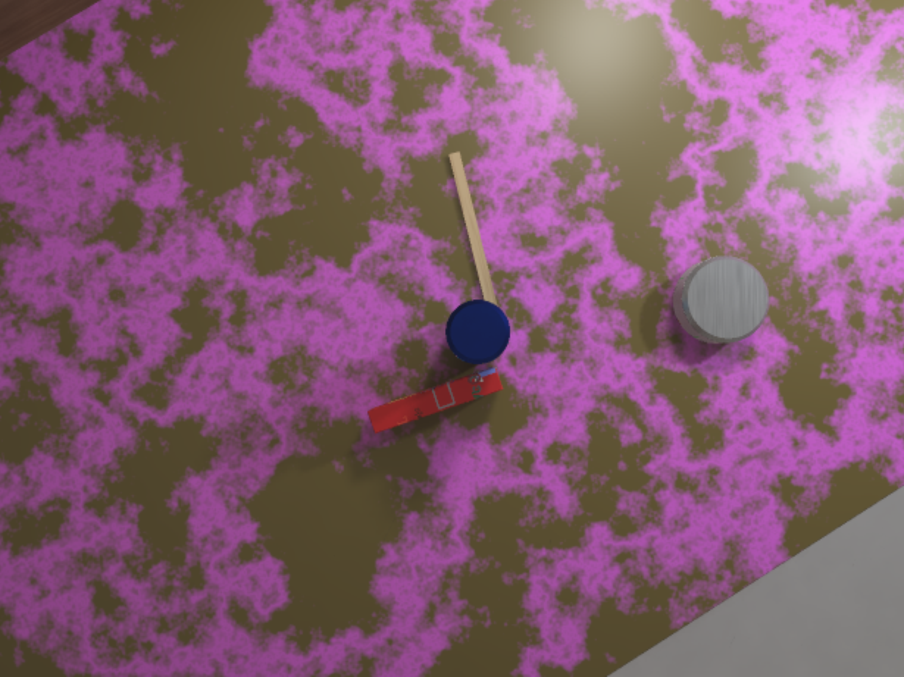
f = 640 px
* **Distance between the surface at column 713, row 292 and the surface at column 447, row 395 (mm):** 276
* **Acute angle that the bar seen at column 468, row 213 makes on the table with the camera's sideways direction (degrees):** 76
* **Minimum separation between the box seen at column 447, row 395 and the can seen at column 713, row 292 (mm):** 192
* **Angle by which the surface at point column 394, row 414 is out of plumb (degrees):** 90
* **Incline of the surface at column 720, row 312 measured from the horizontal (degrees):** 0
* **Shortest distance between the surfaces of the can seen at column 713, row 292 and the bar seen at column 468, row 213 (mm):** 178
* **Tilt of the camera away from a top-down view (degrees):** 2
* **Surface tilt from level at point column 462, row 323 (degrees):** 1
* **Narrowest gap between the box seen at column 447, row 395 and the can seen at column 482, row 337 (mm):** 8
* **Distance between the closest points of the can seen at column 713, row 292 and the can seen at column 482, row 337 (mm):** 178
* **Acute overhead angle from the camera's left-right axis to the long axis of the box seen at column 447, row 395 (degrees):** 19
